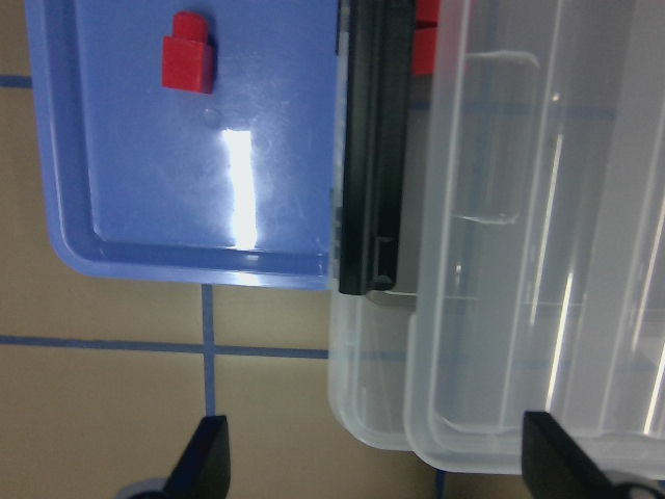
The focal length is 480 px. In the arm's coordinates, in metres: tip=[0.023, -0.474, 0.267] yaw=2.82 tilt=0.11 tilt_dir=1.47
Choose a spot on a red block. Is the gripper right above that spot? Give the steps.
Red block: at (188, 56)
Going straight down, the gripper lands at: (343, 248)
Error right in the picture ≈ -0.114 m
Error up in the picture ≈ 0.157 m
Picture right, in the arm's axes = (cos(yaw), sin(yaw)) = (cos(2.82), sin(2.82)) = (-0.949, 0.316)
Picture up, in the arm's axes = (-sin(yaw), cos(yaw)) = (-0.316, -0.949)
Move = error right · picture right + error up · picture up = -0.114 · (-0.949, 0.316) + 0.157 · (-0.316, -0.949) = (0.059, -0.185) m
Goal = tip + move = (0.023, -0.474) + (0.059, -0.185) = (0.082, -0.659) m
Distance to move = √(0.059² + (-0.185)²) = 0.194 m
Lined up (within 0.02 m)? 0.194 ≥ 0.02, so no
